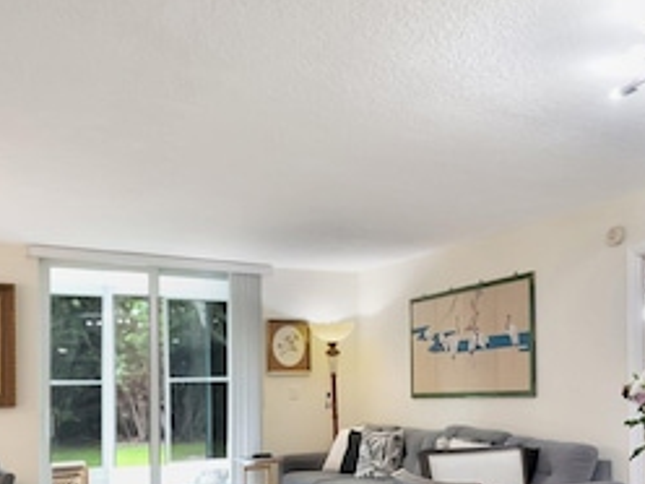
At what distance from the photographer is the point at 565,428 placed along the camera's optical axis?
4.75 meters

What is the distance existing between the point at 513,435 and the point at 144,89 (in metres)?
3.39

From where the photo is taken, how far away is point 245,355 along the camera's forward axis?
24.0 feet

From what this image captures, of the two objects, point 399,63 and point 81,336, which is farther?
point 81,336

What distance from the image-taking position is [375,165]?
4.18 meters

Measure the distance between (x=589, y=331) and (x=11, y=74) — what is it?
131 inches

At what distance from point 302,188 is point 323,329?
310 cm

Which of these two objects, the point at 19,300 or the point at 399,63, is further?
the point at 19,300

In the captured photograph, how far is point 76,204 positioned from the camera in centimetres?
536

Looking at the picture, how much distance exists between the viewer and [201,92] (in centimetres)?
331

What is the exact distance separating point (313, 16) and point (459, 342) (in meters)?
3.97

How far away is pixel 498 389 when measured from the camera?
551 centimetres

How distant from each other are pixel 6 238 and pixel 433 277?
3308 mm

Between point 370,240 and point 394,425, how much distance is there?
1909 mm

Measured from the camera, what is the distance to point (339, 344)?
25.7ft

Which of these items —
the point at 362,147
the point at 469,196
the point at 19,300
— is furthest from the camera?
the point at 19,300

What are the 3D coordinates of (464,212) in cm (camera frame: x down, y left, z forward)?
(-20, -98, 514)

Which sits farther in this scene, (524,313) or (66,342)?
(66,342)

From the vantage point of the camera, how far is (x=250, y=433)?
7154 millimetres

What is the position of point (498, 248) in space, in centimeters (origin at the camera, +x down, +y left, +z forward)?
(4, -137, 576)

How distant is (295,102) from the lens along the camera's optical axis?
3.35m

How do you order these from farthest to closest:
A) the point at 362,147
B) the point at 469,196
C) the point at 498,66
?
the point at 469,196 → the point at 362,147 → the point at 498,66

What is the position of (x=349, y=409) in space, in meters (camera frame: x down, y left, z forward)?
(1.75, -0.30, 7.79)
